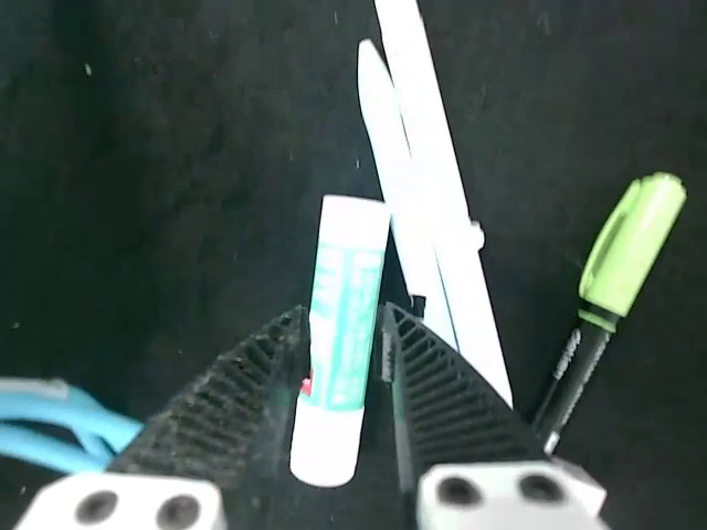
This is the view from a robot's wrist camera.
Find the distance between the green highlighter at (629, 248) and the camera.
The camera is 14.7 centimetres from the green highlighter at (629, 248).

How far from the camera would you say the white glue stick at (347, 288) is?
I'd say 13.3 centimetres.

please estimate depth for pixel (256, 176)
It's 15.8 centimetres away.

